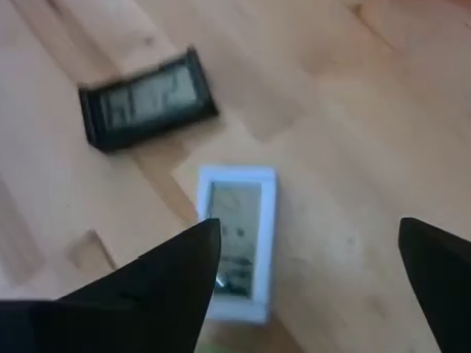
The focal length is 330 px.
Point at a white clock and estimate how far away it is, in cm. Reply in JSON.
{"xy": [237, 188], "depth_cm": 14.2}
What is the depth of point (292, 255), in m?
0.146
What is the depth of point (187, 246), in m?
0.082
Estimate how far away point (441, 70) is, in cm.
17.1
